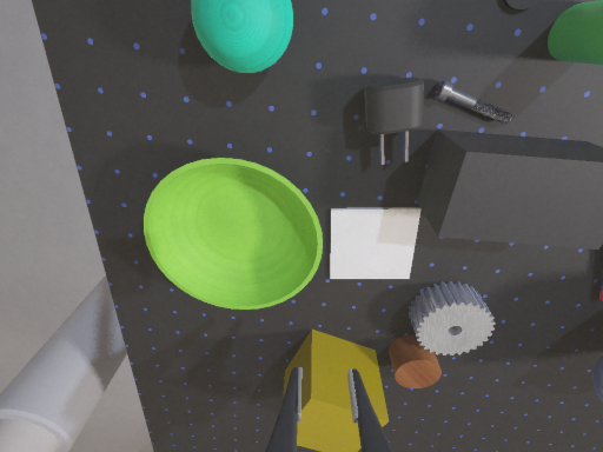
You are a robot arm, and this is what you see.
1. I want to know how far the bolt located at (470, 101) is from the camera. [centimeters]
Roughly 16.6 centimeters.
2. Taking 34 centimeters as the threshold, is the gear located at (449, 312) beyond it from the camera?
No.
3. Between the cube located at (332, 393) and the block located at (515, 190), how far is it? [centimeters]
Roughly 17.0 centimeters.
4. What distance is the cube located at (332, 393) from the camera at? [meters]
Roughly 0.223 meters.
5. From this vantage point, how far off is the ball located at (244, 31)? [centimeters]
Roughly 12.4 centimeters.
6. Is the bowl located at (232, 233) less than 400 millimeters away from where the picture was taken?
Yes.
